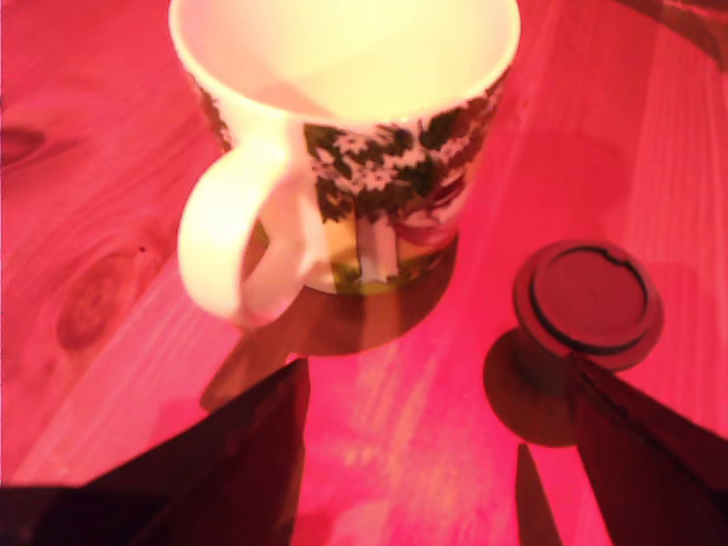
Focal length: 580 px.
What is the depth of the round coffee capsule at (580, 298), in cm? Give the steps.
True size ≈ 3.6 cm
Endpoints: (516, 283), (662, 319)
Apparent size = √((662 − 516)² + (319 − 283)²) = 150 px
Distance from the camera = focal length × true size ÷ apparent size = 580 × 3.6 ÷ 150 = 13.9 cm
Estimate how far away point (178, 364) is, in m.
0.166
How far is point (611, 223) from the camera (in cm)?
20.6
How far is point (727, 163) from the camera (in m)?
0.227
